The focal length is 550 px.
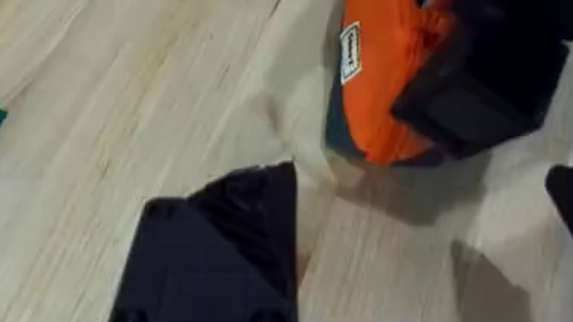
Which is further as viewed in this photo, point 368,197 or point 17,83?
point 17,83

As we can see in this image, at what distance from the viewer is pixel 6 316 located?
1.079 feet

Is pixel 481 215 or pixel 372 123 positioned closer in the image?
pixel 372 123

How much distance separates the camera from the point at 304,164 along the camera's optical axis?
1.187ft

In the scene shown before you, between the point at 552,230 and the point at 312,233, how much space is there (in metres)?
0.149

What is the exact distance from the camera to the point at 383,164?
330 millimetres

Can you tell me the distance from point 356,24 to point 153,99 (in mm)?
149

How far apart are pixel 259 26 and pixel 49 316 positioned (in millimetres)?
237

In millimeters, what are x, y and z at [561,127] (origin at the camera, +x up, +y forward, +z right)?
(23, 368, 186)

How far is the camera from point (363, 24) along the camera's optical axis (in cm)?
33.4

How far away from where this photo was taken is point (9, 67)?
0.397 m

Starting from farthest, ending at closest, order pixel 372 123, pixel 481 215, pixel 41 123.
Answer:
1. pixel 41 123
2. pixel 481 215
3. pixel 372 123

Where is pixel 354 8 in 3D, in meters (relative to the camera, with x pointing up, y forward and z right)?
(0.098, 0.348, 0.044)

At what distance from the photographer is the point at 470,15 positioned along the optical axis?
0.213 m

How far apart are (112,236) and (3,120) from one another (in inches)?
4.66

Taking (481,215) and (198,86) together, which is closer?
(481,215)

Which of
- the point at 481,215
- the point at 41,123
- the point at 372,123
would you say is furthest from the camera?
the point at 41,123

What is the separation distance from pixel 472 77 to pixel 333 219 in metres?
0.162

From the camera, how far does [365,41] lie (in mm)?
329

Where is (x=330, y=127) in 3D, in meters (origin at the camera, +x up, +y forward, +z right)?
(0.022, 0.366, 0.029)

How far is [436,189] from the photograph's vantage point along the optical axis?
353mm

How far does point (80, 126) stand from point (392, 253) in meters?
0.223

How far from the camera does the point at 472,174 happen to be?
0.356 metres
